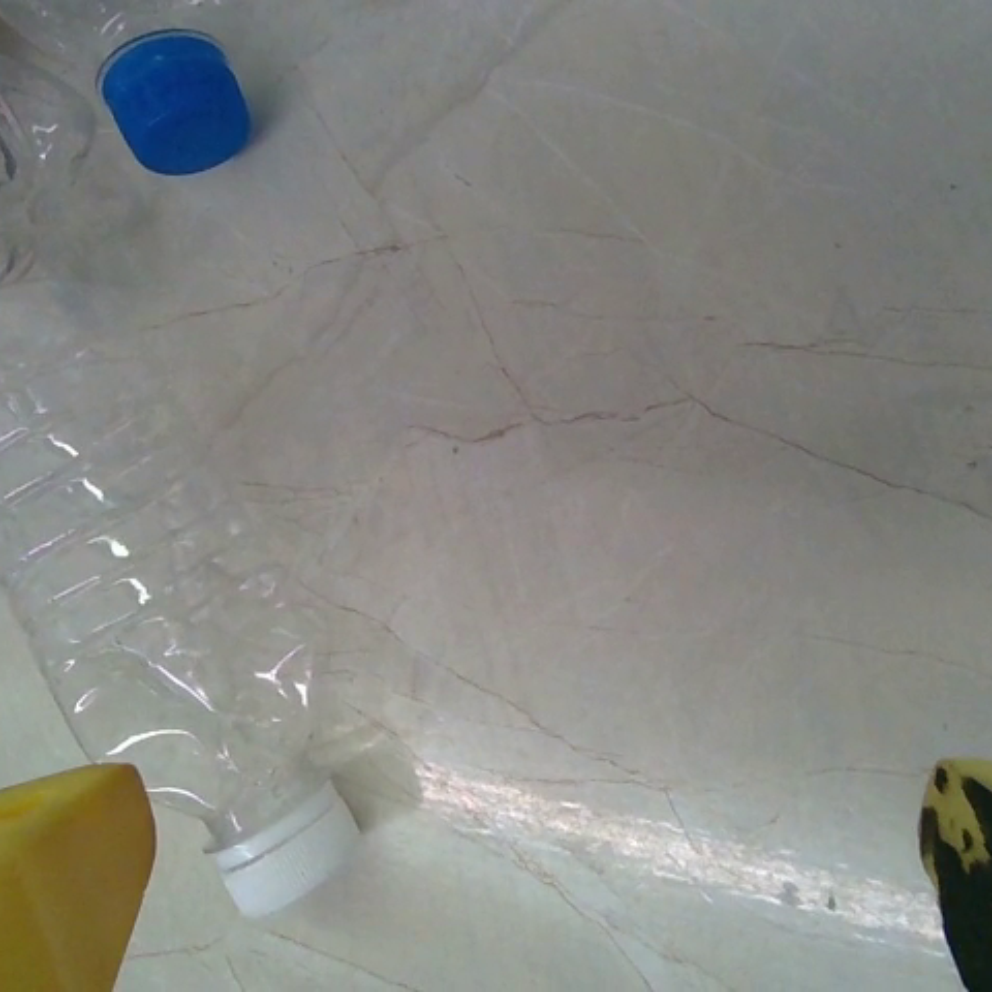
Operator: What distance is the white-capped bottle @ (141, 598) from the robot's fingertips? Answer in a sentence.
Robot: Right now, the white-capped bottle @ (141, 598) is 12.5 centimetres from the gripper tips.
